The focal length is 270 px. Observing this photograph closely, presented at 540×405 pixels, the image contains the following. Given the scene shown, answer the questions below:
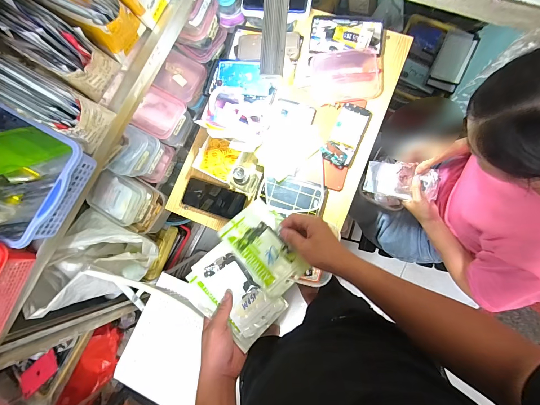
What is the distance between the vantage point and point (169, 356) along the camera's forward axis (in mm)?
999

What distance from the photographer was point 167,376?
98.5 centimetres

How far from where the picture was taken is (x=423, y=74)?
3.117 feet

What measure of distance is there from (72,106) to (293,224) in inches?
15.95

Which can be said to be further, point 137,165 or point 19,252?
point 137,165

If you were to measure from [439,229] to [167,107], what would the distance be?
2.655 feet

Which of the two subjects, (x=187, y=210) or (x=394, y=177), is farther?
(x=187, y=210)

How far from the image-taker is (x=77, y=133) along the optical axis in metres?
0.447

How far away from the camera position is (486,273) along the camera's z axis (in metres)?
0.533

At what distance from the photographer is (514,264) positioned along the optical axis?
0.462 m

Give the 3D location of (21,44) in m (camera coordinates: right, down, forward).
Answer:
(-0.374, -0.239, 0.412)

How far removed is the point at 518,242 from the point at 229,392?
0.526 m

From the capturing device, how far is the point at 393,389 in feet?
1.011

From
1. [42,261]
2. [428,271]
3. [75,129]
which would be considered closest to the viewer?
[75,129]

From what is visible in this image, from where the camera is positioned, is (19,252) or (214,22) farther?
(214,22)

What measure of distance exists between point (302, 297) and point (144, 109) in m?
1.007

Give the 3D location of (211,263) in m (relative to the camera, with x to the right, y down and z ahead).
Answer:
(-0.102, 0.107, 0.474)

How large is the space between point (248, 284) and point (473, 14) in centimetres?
79.7

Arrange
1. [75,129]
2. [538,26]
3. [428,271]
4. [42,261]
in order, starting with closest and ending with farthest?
1. [75,129]
2. [42,261]
3. [538,26]
4. [428,271]

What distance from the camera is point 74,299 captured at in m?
0.713

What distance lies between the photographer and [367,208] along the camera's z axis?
0.823m

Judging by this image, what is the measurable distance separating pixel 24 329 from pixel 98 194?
0.385 m

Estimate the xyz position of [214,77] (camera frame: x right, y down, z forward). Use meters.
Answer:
(-0.147, -0.333, 0.727)
